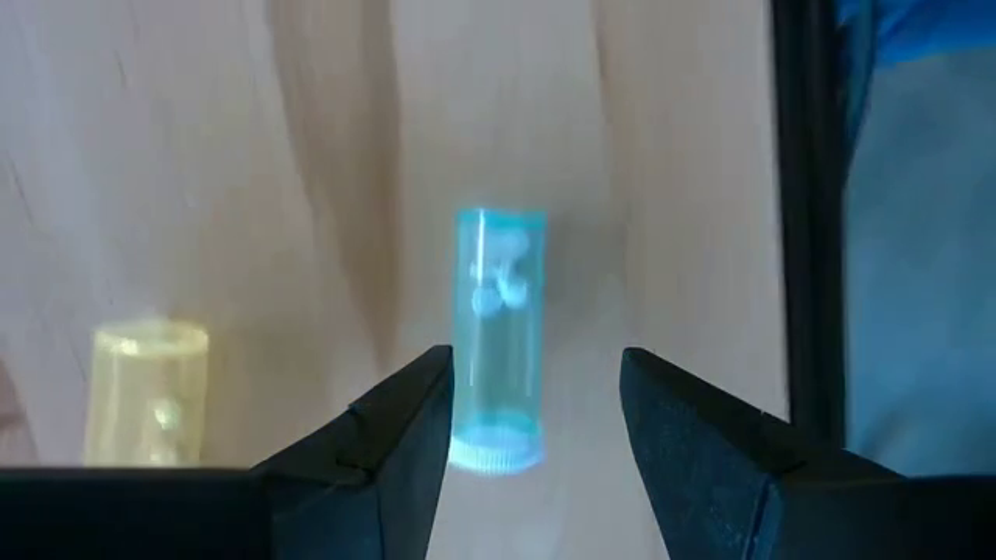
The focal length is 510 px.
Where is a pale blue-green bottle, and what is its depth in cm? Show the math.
Location: (498, 338)
Edge pixels: (496, 473), (500, 210)
Size in pixels = √((500 − 496)² + (473 − 210)²) = 263 px
Actual size ≈ 6.8 cm
Depth = focal length × actual size / size in pixels = 510 × 6.8 / 263 = 13.2 cm
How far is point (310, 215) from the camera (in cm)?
13.3
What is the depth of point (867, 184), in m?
0.157
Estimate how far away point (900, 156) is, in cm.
15.8
